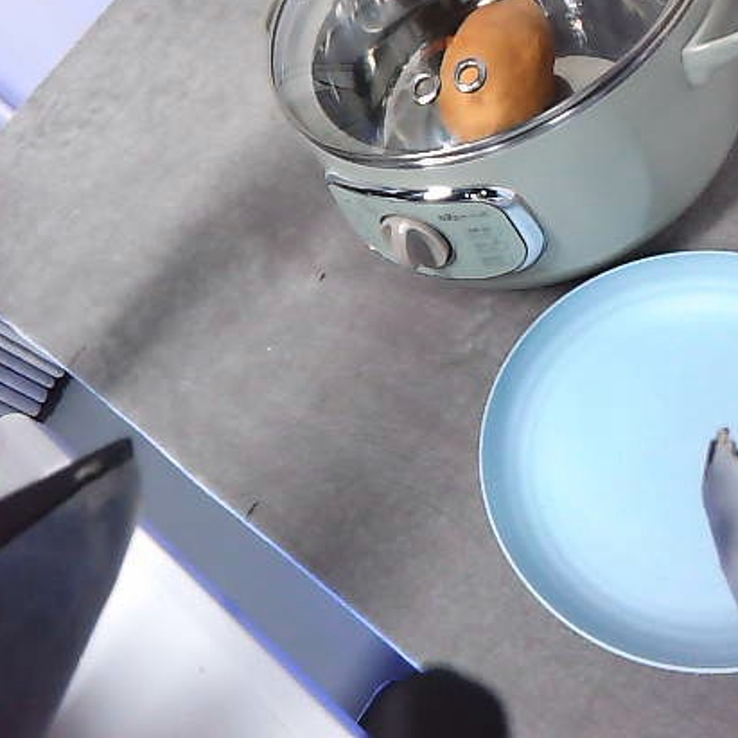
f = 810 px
How far from the tips of my gripper is the orange-brown oval potato? Answer: 333 millimetres
